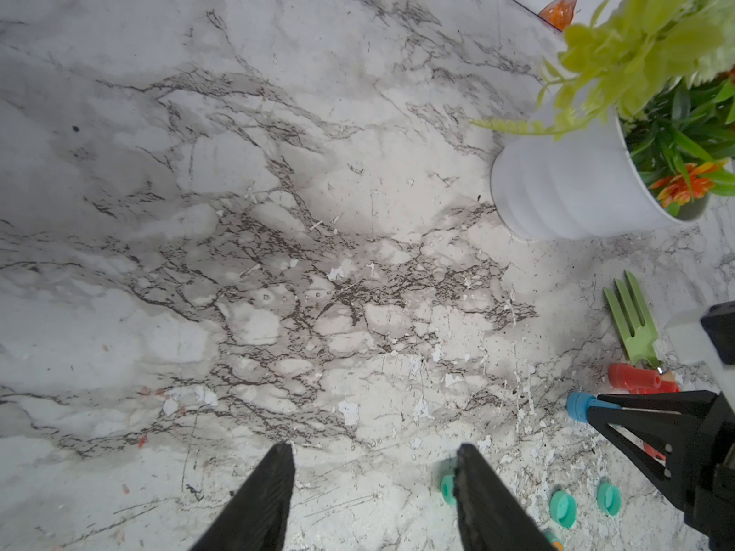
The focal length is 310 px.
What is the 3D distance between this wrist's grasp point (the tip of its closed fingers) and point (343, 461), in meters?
0.129

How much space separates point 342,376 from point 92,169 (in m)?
0.184

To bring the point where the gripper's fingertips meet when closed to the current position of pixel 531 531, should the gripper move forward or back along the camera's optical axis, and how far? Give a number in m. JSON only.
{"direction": "back", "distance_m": 0.037}

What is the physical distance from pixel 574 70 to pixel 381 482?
249 millimetres

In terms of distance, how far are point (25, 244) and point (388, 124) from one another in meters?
0.236

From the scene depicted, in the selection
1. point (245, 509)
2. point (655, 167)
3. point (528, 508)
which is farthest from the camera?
point (528, 508)

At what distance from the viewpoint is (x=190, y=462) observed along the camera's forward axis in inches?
6.73

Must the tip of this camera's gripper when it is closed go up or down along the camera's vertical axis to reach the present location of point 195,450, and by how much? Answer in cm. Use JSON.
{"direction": "down", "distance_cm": 4.0}

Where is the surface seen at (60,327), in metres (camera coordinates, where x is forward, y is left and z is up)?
(0.157, 0.155, -0.025)

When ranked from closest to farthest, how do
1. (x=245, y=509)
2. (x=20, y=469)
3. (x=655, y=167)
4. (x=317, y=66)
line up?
(x=245, y=509) → (x=20, y=469) → (x=655, y=167) → (x=317, y=66)

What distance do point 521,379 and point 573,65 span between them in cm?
23.1

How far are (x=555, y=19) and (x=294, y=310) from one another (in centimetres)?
46.3

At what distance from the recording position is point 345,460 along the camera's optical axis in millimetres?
206

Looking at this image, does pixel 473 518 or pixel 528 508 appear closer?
pixel 473 518

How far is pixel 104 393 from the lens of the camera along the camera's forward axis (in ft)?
0.525

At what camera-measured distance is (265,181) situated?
0.208m

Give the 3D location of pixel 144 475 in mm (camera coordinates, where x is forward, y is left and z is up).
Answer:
(162, 118, -98)

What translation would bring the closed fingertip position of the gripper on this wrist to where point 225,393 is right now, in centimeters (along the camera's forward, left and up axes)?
(8.8, 8.5, -1.4)

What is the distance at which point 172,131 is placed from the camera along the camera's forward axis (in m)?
0.189

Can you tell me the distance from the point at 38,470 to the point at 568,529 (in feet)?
1.279

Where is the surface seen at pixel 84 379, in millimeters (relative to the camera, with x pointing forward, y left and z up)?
(158, 144, -49)

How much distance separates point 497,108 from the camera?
31.4cm

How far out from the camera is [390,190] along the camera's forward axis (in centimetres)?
24.8

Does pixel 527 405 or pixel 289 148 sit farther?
pixel 527 405

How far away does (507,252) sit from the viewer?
0.293 m

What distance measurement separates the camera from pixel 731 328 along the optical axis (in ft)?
0.582

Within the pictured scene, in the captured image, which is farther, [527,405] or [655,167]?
[527,405]
